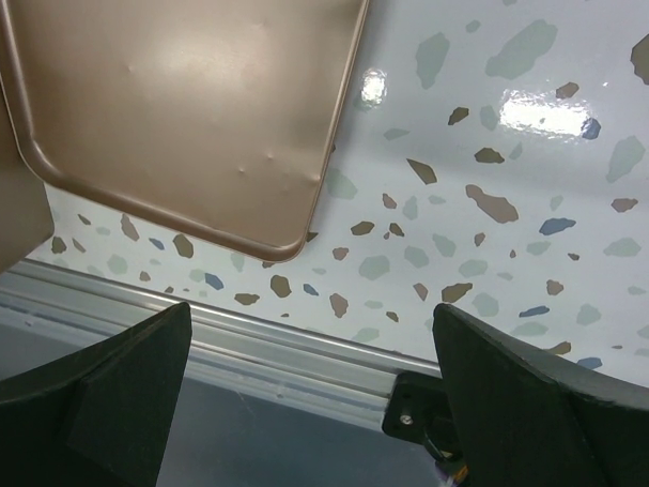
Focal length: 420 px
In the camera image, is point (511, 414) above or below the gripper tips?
below
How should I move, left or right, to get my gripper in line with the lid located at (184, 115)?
left
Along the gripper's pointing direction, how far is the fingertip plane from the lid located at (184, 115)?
124 mm
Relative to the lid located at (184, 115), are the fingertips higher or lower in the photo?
lower
